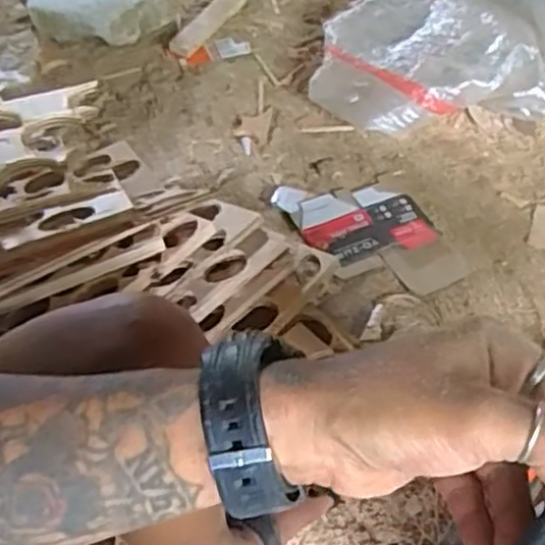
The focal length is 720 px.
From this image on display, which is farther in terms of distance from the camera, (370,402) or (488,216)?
(488,216)

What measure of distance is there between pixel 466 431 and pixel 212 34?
4.406 ft

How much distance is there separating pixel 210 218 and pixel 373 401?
2.721ft

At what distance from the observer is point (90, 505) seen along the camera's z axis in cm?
27.7

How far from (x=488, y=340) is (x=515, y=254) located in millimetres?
906

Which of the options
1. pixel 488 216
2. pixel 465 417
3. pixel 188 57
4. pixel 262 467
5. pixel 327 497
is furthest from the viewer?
pixel 188 57

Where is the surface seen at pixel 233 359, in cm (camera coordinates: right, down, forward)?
(-1.4, 3.3, 27.5)

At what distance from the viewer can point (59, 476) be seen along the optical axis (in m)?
0.28

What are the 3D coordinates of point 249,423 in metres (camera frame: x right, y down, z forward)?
(-0.008, 0.054, 0.259)

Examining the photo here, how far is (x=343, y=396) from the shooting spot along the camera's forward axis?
24.9cm

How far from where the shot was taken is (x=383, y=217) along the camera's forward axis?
1.15 meters

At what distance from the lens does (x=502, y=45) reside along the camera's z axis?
4.017 ft

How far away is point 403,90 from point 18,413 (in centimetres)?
108.1

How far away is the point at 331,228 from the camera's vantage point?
113.6cm

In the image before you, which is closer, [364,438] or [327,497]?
[364,438]

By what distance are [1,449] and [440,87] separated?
3.597ft

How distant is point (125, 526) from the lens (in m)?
0.28

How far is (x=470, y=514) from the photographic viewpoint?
278 millimetres

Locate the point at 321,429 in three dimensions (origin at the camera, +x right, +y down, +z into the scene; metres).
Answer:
(0.017, 0.055, 0.250)

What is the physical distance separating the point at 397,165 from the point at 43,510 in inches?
41.44

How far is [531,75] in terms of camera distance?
4.005ft

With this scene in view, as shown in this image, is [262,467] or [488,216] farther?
[488,216]

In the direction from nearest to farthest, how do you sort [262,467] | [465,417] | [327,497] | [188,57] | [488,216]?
[465,417] → [262,467] → [327,497] → [488,216] → [188,57]
